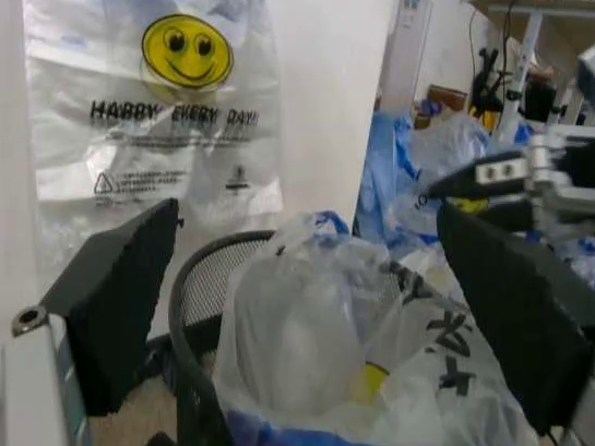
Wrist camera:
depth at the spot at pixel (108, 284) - 3in
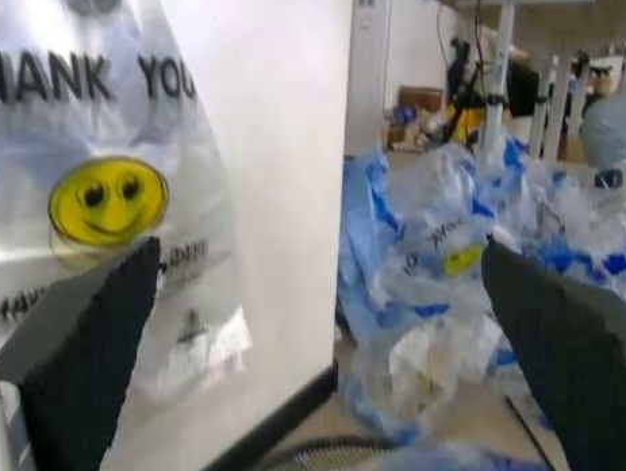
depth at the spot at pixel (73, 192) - 14in
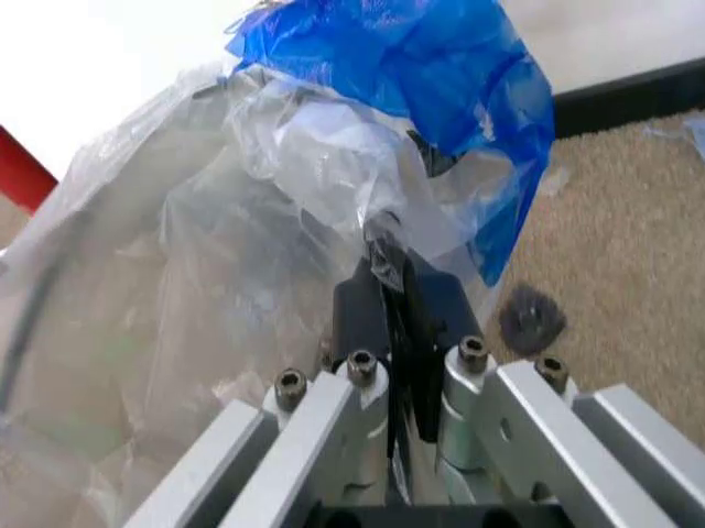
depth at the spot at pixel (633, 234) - 15in
